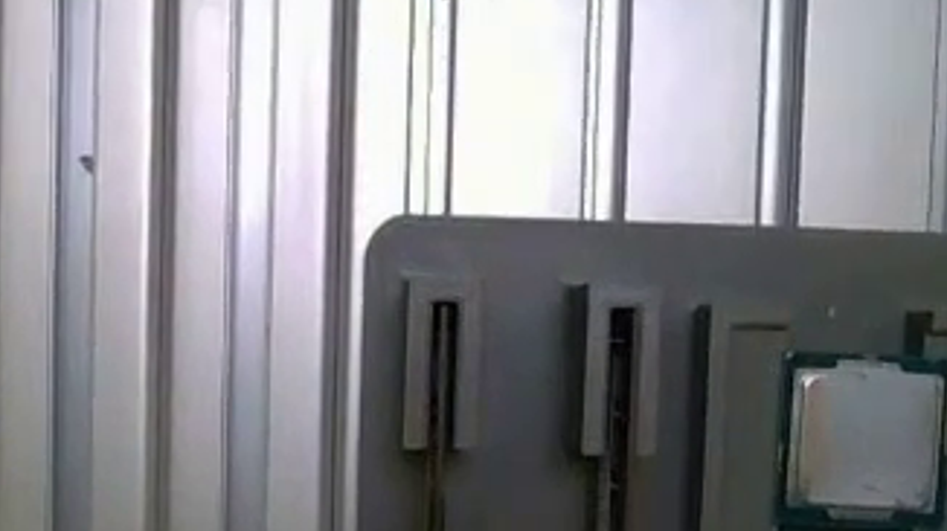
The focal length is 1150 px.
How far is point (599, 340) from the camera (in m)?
0.230
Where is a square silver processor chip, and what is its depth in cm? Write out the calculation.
Location: (867, 425)
Opposite edges: (861, 520), (868, 361)
Apparent span = √((868 − 861)² + (520 − 361)²) = 159 px
True span ≈ 3.4 cm
Distance from the camera = focal length × true span / apparent span = 1150 × 3.4 / 159 = 24.6 cm
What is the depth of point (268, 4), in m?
0.255
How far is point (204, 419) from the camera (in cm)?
25.9
